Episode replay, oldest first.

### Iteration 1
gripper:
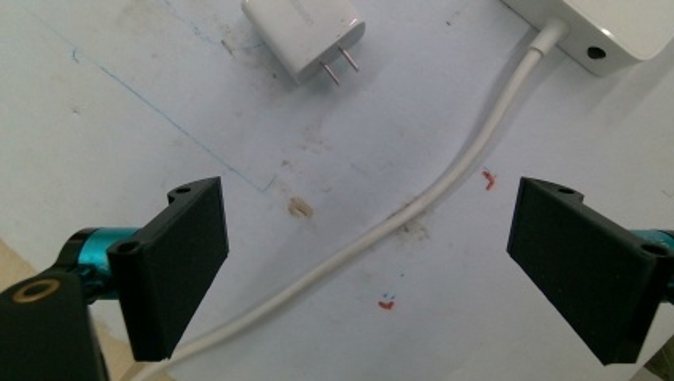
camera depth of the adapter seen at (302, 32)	176 mm
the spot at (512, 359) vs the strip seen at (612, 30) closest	The strip seen at (612, 30)

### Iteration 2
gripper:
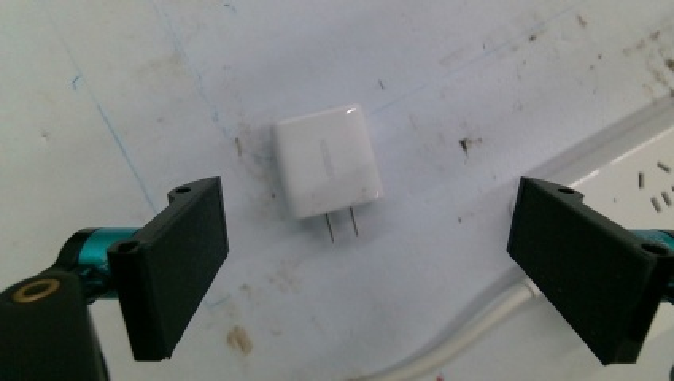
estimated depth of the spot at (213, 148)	187 mm
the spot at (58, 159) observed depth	182 mm
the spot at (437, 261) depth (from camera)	190 mm
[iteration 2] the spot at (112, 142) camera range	184 mm

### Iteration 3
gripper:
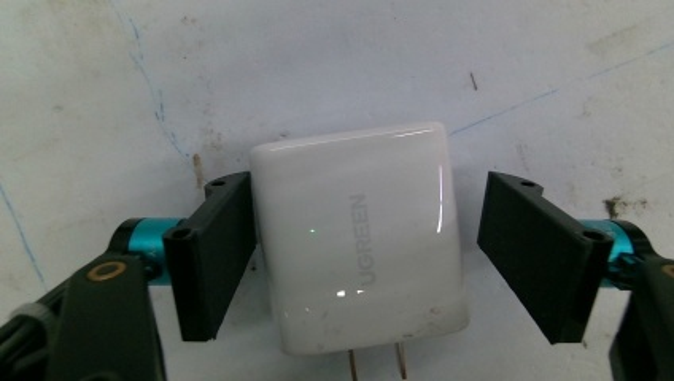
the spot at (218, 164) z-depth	103 mm
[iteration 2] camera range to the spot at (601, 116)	198 mm

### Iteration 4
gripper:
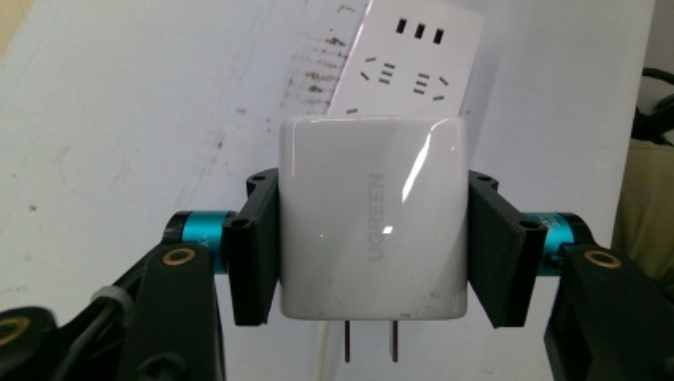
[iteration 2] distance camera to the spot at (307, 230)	187 mm

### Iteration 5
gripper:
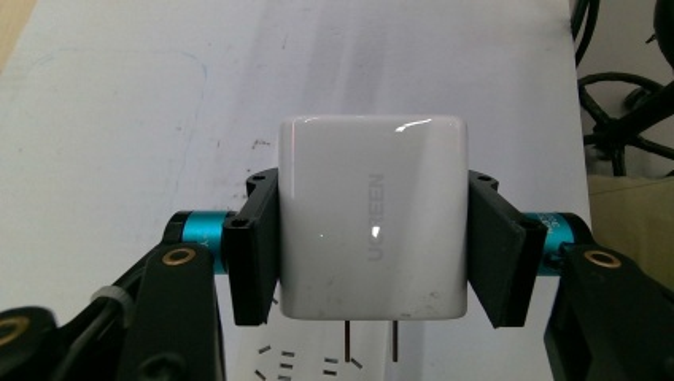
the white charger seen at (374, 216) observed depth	74 mm
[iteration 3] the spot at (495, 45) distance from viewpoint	102 mm

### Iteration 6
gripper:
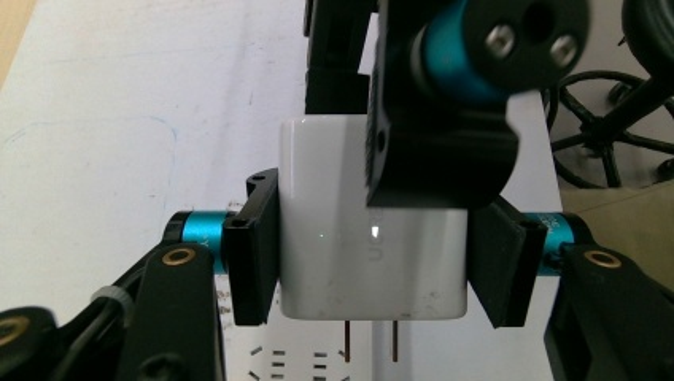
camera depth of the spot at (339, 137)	80 mm
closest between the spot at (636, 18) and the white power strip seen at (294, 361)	The white power strip seen at (294, 361)
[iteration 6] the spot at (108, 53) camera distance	338 mm
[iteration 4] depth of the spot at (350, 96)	239 mm
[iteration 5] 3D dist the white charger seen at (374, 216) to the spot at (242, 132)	225 mm
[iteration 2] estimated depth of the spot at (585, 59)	199 mm
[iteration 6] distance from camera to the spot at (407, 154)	74 mm
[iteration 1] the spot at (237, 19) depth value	202 mm
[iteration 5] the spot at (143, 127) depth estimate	285 mm
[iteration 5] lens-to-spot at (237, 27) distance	309 mm
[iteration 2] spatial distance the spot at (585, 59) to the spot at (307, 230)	189 mm
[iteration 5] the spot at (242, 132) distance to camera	276 mm
